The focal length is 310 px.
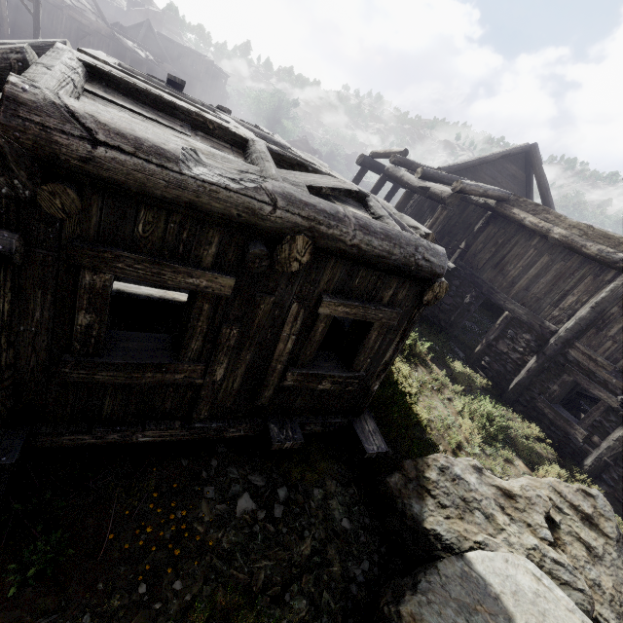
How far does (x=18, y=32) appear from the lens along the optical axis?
2836cm

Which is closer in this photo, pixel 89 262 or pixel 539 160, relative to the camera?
pixel 89 262

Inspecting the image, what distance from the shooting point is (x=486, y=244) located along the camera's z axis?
11.7 meters

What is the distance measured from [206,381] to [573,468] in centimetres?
942

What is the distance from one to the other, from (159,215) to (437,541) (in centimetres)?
504

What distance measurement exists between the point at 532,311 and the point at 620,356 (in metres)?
2.41

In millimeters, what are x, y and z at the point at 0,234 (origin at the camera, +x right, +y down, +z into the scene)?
(-2077, -517, 2080)

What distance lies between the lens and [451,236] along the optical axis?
13047 millimetres

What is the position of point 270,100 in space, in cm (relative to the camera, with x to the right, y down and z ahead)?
(-713, -3630, 5366)

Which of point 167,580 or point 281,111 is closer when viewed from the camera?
point 167,580

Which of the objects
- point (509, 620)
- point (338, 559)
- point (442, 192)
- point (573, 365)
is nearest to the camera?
point (509, 620)

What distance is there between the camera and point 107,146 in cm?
216

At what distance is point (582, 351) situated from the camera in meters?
8.58

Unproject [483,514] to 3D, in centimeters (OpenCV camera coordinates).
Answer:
(235, 278, 427)

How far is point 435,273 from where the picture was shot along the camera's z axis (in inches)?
163

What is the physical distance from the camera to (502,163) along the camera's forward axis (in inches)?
636

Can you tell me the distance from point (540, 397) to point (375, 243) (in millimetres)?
8843

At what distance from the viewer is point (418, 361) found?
9.63 m

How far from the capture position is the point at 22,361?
2779 millimetres

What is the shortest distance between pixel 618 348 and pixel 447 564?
816 cm

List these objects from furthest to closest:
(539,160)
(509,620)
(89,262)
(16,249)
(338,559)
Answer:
(539,160)
(338,559)
(509,620)
(89,262)
(16,249)

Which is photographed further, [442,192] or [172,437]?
[442,192]

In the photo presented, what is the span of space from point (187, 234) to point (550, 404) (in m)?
10.6
